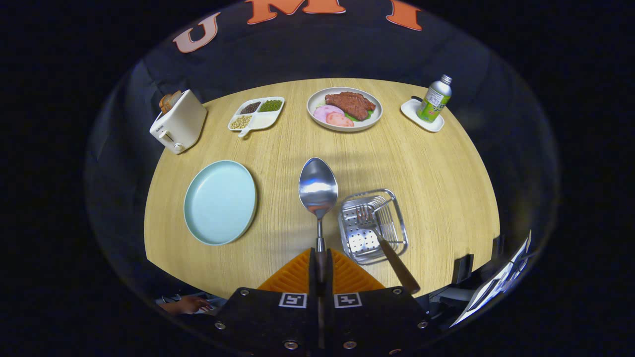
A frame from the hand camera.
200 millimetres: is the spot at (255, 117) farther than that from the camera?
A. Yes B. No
A
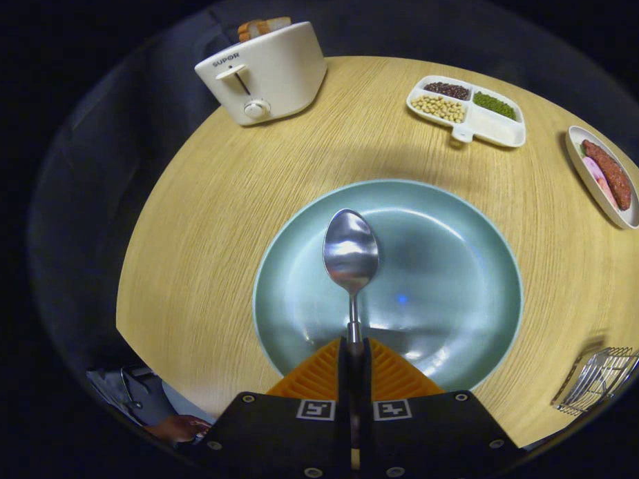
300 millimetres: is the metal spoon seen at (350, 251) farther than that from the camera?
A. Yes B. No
B
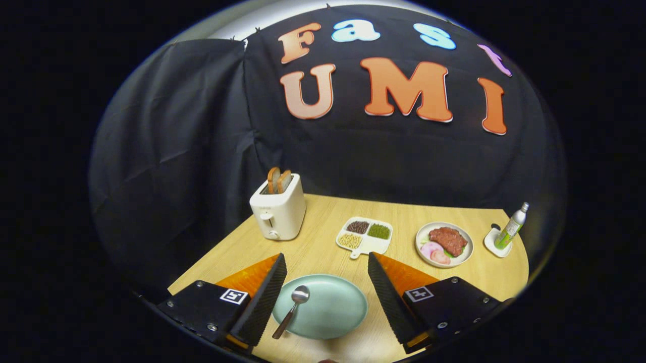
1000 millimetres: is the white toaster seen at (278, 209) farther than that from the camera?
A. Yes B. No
B
